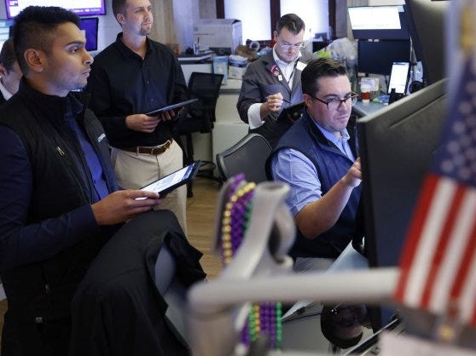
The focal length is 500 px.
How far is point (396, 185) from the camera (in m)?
0.69
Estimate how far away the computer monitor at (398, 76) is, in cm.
412.5
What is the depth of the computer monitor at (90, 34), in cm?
540.2
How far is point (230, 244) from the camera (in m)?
0.52
